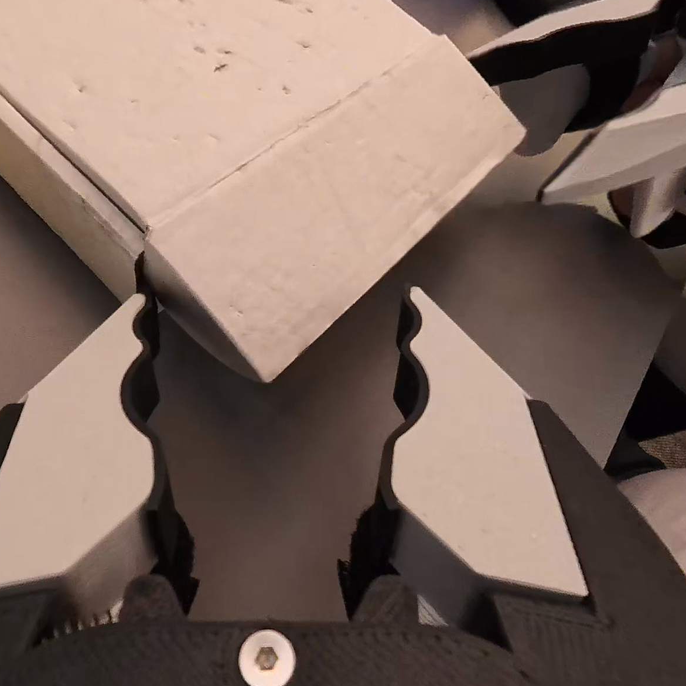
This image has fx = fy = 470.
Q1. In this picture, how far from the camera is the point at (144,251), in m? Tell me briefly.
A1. Estimated at 0.123 m.

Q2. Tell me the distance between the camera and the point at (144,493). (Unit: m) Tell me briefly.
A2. Roughly 0.069 m.

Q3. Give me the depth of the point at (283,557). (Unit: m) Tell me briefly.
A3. Roughly 0.160 m from the viewpoint.

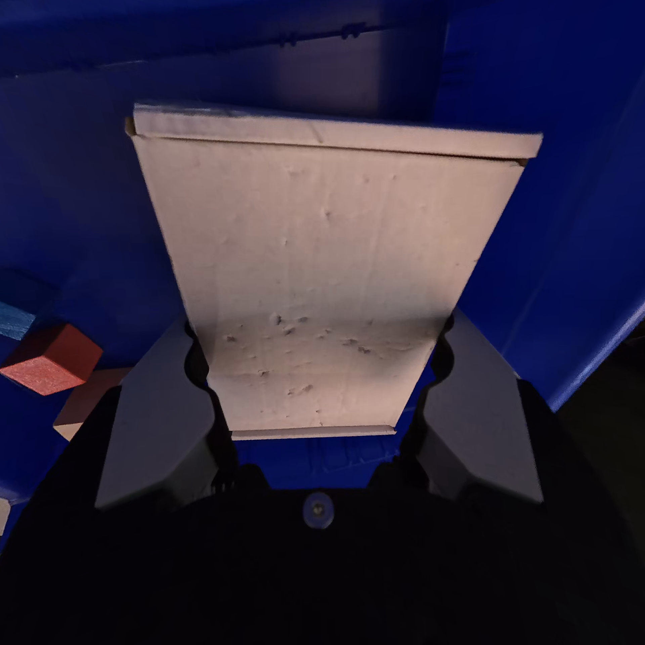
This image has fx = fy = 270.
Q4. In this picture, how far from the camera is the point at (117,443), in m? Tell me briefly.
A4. Estimated at 0.066 m.

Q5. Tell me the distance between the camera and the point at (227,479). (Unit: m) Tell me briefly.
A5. Roughly 0.098 m.

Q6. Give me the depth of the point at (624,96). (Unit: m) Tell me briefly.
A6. Roughly 0.061 m from the viewpoint.

